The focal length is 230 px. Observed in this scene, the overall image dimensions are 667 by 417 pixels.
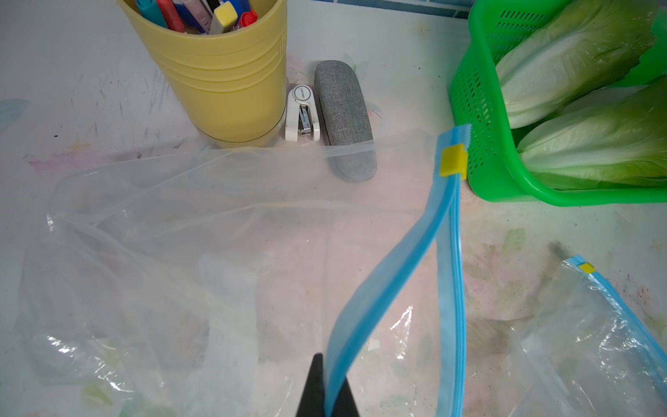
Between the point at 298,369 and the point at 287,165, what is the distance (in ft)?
0.72

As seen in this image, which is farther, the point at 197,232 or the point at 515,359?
the point at 515,359

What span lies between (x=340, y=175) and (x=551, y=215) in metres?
0.32

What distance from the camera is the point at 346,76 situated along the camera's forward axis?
30.3 centimetres

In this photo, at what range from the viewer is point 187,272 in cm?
25.6

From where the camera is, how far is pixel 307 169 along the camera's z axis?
296mm

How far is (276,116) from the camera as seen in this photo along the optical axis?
246 mm

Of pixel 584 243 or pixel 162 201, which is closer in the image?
pixel 162 201

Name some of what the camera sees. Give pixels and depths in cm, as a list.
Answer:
- basket [505,191]: 27.3 cm
- bag [180,253]: 25.9 cm

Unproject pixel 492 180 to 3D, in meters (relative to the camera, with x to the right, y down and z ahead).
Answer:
(0.200, -0.049, 0.281)

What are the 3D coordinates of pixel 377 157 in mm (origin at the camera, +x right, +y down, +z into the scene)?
(70, -84, 317)

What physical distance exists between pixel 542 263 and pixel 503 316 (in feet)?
0.32

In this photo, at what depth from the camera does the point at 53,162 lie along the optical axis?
260mm

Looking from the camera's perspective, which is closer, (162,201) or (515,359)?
(162,201)

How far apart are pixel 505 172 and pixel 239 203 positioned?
11.94 inches

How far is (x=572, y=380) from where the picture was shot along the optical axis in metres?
0.29

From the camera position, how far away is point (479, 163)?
11.54 inches

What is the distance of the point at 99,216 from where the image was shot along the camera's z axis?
25.5cm
